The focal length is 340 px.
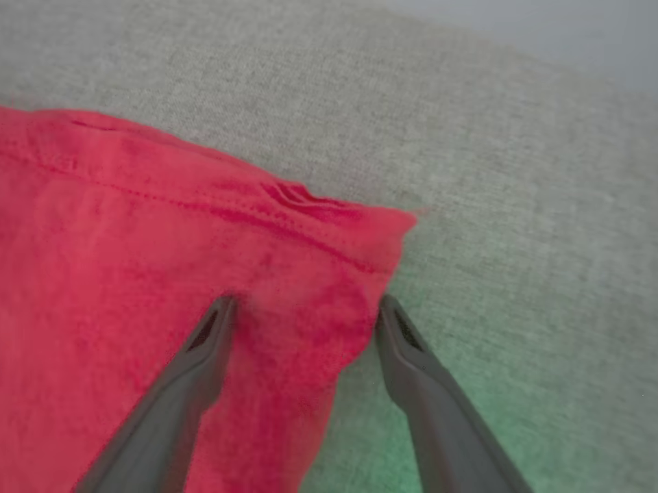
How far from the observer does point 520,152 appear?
139mm

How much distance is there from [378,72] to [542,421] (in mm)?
143

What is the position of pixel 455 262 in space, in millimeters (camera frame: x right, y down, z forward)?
(45, 6, 128)

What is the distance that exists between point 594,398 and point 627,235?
60 mm

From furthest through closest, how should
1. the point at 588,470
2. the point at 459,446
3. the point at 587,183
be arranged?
the point at 587,183 → the point at 588,470 → the point at 459,446

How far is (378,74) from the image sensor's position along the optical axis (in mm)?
145

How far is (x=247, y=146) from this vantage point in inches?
5.33

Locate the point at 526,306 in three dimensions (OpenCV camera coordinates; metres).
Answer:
(0.069, 0.021, 0.125)

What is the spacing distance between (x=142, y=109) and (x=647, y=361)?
210 mm

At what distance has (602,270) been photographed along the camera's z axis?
0.129m

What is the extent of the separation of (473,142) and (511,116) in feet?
0.066

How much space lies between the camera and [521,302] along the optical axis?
0.126 metres

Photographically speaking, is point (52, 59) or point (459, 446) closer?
point (459, 446)

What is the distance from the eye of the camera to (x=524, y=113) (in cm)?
14.3

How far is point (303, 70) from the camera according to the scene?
5.70 inches

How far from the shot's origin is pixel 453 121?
14.1cm

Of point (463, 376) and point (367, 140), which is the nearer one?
point (463, 376)

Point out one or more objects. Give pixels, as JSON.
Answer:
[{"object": "garment", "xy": [64, 274]}]
